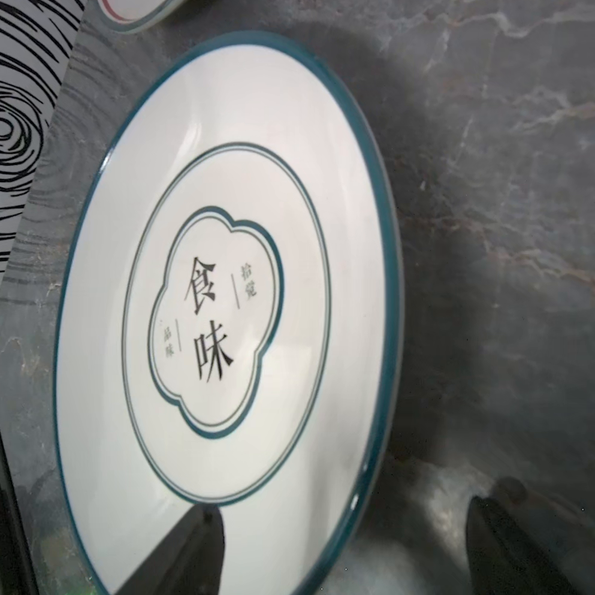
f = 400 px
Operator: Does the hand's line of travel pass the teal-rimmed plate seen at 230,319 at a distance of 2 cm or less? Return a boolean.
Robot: false
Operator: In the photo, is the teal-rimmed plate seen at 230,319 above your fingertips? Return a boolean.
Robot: true
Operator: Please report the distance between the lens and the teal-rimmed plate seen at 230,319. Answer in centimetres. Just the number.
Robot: 15.3
